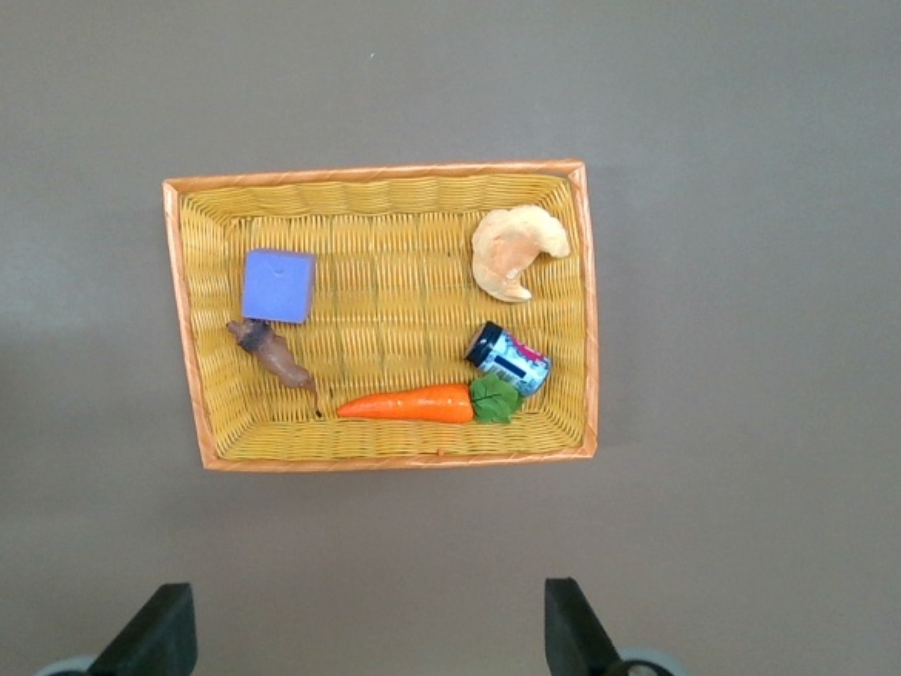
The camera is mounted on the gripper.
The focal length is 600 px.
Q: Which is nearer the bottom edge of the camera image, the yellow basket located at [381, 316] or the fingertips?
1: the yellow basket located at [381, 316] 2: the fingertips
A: 2
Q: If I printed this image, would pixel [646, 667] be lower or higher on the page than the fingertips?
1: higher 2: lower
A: 2
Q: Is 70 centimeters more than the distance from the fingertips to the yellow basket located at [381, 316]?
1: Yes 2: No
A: 1
